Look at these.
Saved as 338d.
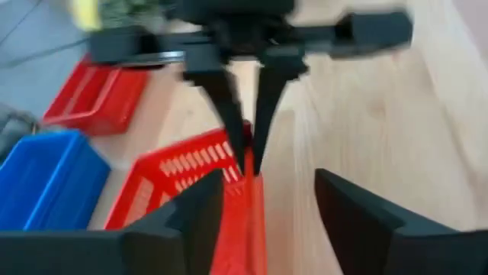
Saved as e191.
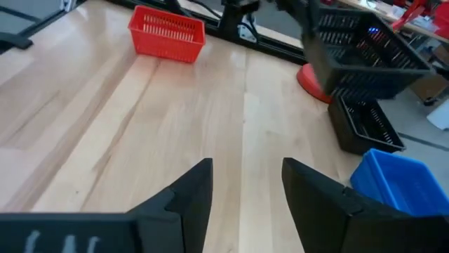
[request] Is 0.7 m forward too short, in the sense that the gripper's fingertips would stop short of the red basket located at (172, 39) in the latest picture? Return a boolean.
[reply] false
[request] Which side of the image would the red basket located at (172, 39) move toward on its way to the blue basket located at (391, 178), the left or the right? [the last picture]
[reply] right
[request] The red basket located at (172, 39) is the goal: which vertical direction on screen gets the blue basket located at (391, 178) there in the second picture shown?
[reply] up
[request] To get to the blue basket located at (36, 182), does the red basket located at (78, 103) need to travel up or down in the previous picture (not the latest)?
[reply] down
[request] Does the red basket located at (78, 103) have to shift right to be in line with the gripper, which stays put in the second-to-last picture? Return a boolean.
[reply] true
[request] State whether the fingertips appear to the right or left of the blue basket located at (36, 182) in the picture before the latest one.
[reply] right
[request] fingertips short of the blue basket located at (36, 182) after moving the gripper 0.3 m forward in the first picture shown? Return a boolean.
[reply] false
